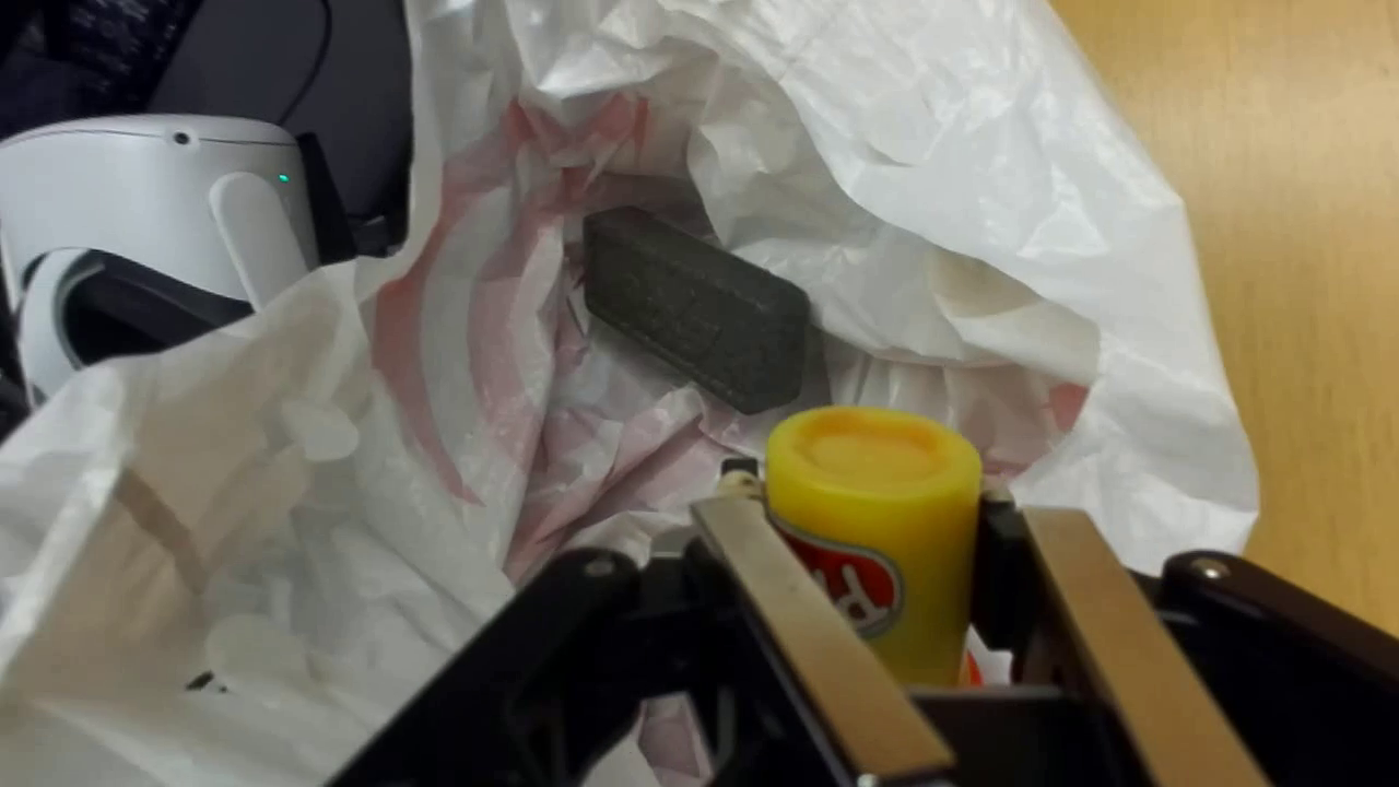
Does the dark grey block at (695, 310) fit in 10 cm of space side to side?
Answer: Yes.
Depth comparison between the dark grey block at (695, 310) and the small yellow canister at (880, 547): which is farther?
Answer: The dark grey block.
